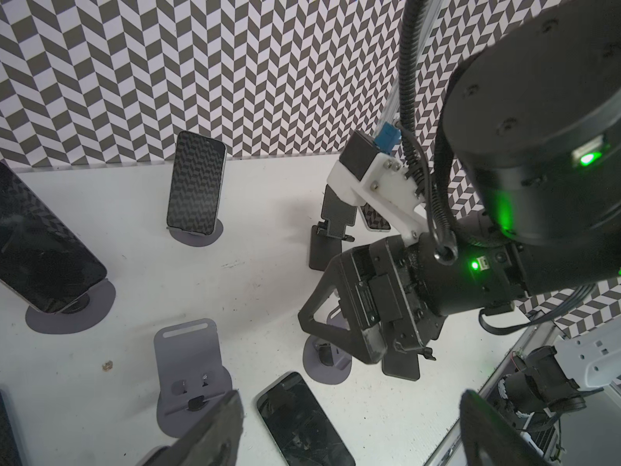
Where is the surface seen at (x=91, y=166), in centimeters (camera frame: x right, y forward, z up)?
(-42.7, 57.2, 11.9)

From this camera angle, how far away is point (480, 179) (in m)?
0.09

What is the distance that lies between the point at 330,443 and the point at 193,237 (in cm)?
39.1

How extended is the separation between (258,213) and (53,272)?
1.080 ft

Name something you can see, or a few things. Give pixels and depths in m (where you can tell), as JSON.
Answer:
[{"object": "empty grey stand", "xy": [186, 362], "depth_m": 0.304}, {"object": "dark phone", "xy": [21, 238]}]

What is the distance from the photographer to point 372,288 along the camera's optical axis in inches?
6.08

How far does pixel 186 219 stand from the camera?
1.518 feet

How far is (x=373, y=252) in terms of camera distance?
153 millimetres

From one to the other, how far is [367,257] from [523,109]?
0.348 ft

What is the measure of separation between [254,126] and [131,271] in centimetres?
43.2

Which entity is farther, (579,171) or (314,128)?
(314,128)

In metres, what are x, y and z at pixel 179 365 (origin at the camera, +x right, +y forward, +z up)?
(-0.144, 0.301, -0.139)

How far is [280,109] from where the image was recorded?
70.7cm

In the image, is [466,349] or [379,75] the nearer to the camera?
[466,349]

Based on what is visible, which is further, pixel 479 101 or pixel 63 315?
pixel 63 315

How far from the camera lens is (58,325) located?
0.37m

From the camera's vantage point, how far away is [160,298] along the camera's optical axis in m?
0.42

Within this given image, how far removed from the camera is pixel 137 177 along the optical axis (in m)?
0.57
